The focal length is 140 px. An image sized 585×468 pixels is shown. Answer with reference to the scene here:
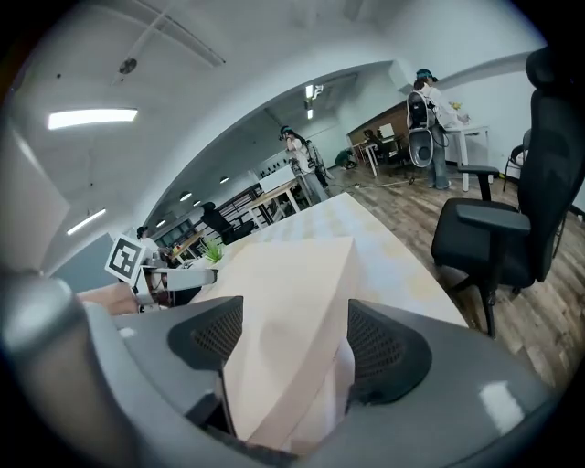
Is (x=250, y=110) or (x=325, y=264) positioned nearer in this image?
(x=325, y=264)

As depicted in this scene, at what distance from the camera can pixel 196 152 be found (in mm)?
2131

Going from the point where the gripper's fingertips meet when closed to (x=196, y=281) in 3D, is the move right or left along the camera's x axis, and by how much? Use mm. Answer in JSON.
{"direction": "left", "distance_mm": 140}

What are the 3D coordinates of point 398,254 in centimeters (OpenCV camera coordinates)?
(14.9, 3.2, 17.3)

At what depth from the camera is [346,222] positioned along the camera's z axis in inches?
12.43

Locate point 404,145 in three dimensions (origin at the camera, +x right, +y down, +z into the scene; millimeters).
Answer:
(2123, -1688, 2013)

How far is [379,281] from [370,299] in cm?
2.7

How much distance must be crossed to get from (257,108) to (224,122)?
2.052 feet

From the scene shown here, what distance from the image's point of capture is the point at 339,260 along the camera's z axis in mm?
145

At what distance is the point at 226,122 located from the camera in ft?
6.15

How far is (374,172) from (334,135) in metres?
3.17

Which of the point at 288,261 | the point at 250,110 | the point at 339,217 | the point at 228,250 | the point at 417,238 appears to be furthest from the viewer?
the point at 250,110

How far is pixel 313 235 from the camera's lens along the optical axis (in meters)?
0.34

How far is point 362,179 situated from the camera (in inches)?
119.02

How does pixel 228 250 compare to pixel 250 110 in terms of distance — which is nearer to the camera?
pixel 228 250

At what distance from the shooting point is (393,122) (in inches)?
92.23

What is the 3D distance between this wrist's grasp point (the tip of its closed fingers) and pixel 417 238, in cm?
139.2

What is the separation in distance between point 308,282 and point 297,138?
2.31 m

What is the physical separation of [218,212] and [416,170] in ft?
12.64

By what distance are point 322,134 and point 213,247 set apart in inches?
240.85

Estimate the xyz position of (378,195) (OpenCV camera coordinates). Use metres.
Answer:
(1.342, -0.599, 1.991)

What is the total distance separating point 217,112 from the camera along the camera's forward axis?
1778 mm

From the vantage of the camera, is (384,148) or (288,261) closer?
(288,261)

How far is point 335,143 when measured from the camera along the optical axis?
4.95m

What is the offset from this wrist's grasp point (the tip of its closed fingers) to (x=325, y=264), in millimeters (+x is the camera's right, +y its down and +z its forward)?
(41, -17, 43)

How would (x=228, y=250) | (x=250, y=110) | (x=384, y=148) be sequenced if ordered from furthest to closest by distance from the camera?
(x=384, y=148)
(x=250, y=110)
(x=228, y=250)
